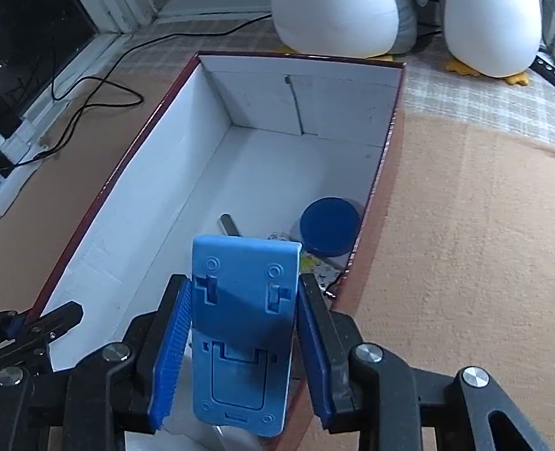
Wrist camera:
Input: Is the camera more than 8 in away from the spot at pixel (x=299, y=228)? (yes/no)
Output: yes
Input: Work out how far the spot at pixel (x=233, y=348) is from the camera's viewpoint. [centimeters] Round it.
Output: 11 cm
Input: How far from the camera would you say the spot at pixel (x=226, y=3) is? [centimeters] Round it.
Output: 52 cm
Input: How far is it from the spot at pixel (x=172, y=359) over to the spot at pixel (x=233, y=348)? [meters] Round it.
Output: 0.03 m
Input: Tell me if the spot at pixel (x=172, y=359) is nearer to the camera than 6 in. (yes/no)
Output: yes
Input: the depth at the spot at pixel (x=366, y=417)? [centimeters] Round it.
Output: 7 cm
